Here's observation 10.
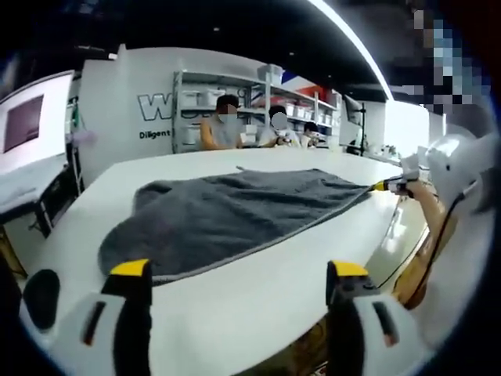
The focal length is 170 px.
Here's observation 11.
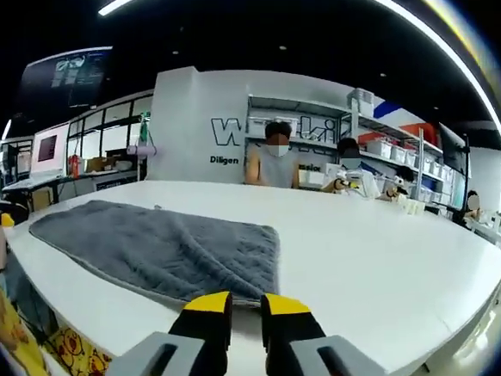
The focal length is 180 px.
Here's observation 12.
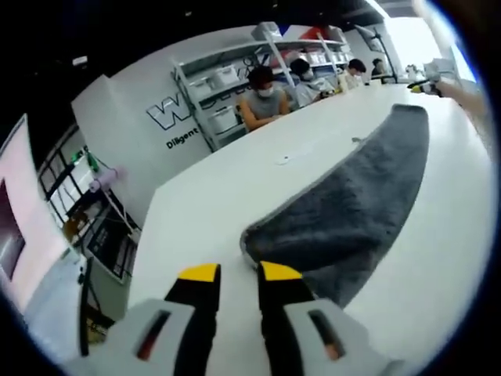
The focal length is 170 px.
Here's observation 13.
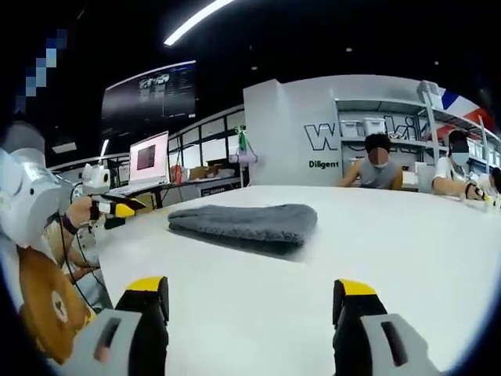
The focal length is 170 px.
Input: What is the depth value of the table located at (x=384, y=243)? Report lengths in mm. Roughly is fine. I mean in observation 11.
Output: About 352 millimeters
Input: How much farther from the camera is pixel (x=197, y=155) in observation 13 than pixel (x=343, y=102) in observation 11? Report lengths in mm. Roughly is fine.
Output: 1946 millimeters
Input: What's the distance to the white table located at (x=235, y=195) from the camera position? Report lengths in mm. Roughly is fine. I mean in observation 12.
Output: About 397 millimeters
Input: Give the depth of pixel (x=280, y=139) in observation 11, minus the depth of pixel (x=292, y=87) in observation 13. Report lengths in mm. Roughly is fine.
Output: -650 millimeters
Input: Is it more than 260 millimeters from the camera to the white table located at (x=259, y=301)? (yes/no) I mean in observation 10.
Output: No
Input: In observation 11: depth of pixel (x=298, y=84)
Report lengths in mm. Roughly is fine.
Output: About 2660 millimeters
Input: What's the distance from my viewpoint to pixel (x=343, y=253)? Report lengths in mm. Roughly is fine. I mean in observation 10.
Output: About 201 millimeters
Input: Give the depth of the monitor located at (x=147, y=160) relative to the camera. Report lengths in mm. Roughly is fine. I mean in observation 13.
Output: About 725 millimeters
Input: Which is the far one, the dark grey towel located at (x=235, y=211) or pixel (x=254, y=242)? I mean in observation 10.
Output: The dark grey towel located at (x=235, y=211)
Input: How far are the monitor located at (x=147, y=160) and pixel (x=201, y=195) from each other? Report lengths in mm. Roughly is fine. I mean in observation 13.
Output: About 1663 millimeters
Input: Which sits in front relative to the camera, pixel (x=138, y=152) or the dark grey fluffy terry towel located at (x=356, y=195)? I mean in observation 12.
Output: The dark grey fluffy terry towel located at (x=356, y=195)
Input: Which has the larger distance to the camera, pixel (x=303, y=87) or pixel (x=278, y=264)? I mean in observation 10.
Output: Pixel (x=303, y=87)
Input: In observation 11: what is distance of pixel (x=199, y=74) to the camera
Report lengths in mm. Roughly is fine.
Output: About 2616 millimeters
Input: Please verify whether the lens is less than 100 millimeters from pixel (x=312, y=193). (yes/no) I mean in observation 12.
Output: No
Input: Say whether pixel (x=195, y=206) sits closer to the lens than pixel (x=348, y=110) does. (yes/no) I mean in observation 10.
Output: Yes
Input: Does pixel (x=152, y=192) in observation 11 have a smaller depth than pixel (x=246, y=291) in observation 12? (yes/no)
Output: No
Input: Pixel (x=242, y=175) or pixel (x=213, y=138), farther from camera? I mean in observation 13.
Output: Pixel (x=213, y=138)
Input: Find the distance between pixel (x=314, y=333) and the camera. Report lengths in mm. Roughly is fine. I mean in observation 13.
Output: About 116 millimeters
